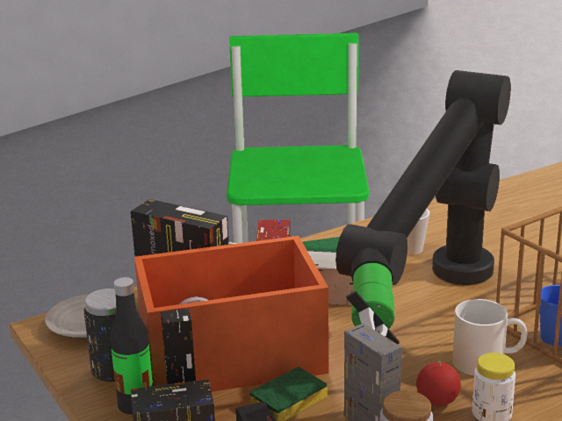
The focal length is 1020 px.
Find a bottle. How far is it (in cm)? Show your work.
Location: (129, 346)
Edges: (122, 277), (134, 388)
Apparent size = sqrt((134 - 122)^2 + (388 - 277)^2) = 112 px
Actual size ≈ 18.7 cm
Distance from the camera = focal length * actual size / apparent size = 1020 * 18.7 / 112 = 170.3 cm
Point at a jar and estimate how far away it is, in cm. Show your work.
Location: (493, 388)
Edges: (474, 385), (514, 388)
Apparent size = sqrt((514 - 474)^2 + (388 - 385)^2) = 40 px
Actual size ≈ 6.0 cm
Distance from the camera = focal length * actual size / apparent size = 1020 * 6.0 / 40 = 153.0 cm
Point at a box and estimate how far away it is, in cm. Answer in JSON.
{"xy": [369, 372], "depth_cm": 155.6}
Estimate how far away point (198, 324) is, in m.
1.660
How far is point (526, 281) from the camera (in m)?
2.039
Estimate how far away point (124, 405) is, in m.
1.665
